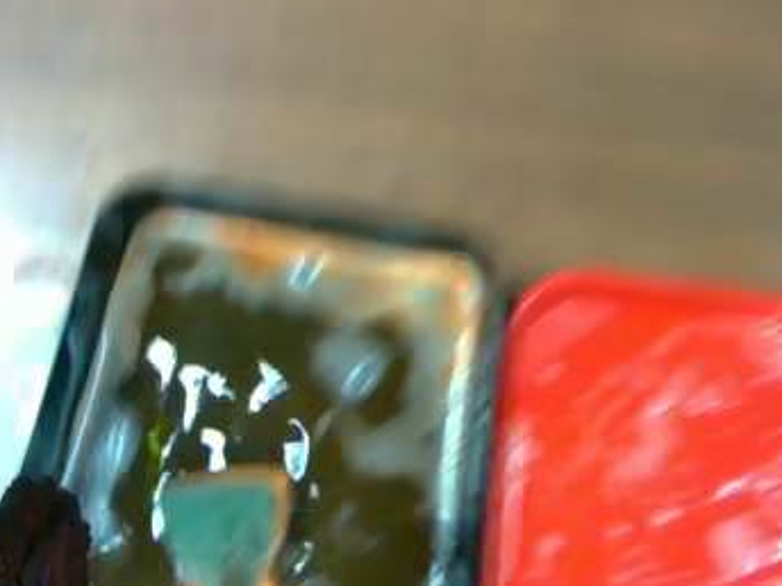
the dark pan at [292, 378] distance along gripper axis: 21.8 cm.
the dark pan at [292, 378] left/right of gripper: Left.
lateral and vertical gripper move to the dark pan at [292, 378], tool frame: Left: 7.5 cm / down: 12.9 cm.
